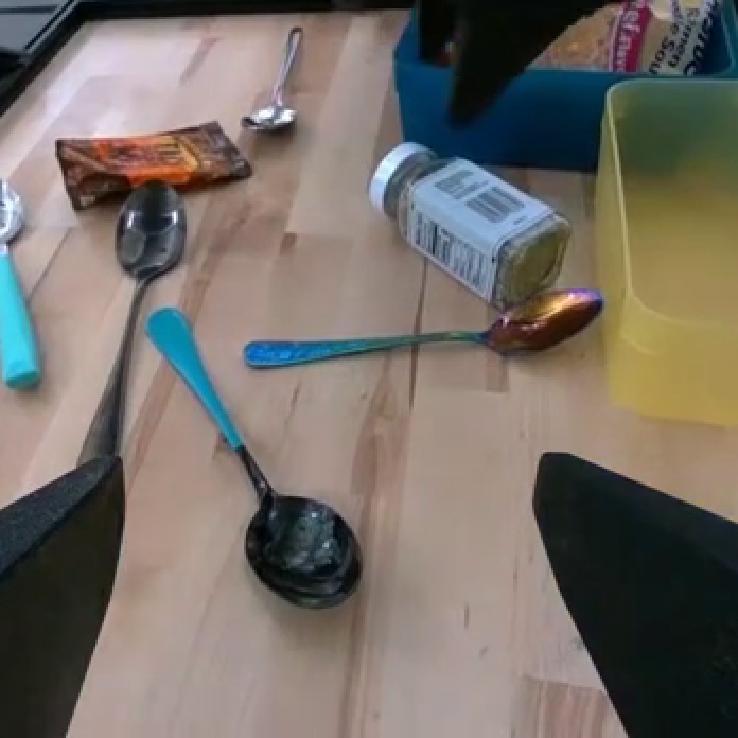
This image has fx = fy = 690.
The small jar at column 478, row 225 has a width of 53 mm.
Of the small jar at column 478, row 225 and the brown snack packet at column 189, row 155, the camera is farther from the brown snack packet.
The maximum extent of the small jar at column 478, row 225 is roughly 114 mm.
